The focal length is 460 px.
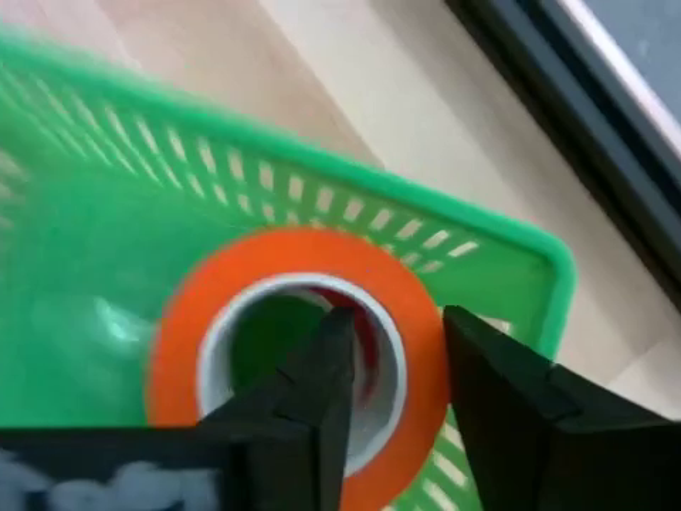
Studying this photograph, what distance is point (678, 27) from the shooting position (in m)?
0.167

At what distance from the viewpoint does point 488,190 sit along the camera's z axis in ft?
0.514

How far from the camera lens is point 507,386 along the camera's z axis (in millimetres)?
70

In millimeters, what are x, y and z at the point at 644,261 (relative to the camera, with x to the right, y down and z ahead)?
(105, 2, 154)

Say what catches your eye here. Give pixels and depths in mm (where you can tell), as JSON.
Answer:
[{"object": "orange tape roll", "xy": [189, 320], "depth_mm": 98}, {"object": "green basket", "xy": [508, 249]}]

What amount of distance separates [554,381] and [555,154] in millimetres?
114

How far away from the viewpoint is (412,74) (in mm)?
159

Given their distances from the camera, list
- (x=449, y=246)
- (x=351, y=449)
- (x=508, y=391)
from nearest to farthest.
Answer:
(x=508, y=391)
(x=351, y=449)
(x=449, y=246)

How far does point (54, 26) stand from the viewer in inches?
6.13

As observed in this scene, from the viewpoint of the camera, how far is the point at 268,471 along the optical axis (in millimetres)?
41

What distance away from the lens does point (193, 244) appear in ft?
0.488

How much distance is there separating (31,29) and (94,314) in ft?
0.316

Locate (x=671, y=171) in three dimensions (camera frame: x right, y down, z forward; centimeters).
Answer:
(10.5, -2.7, 14.0)

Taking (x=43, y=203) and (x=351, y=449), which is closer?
(x=351, y=449)

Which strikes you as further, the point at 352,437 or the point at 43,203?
the point at 43,203

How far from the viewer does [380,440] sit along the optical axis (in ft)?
0.302

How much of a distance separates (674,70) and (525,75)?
63 mm
